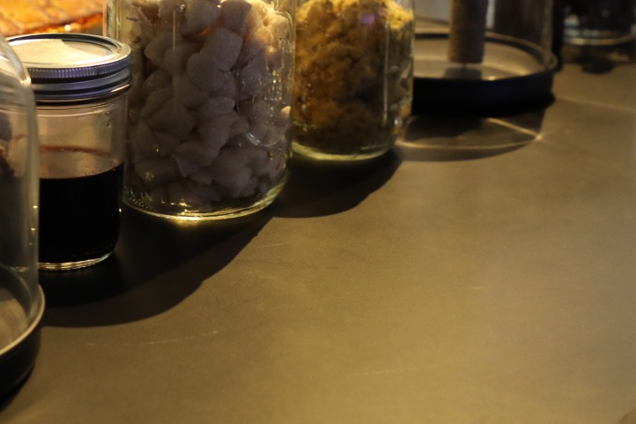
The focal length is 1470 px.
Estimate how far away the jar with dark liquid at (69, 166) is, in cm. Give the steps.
Edge pixels: (67, 33), (97, 263)
True span: about 12.9 cm
Span in the image = sqrt((97 - 67)^2 + (263 - 33)^2) = 232 px
Depth = focal length * true span / span in the image = 1470 * 12.9 / 232 = 81.7 cm
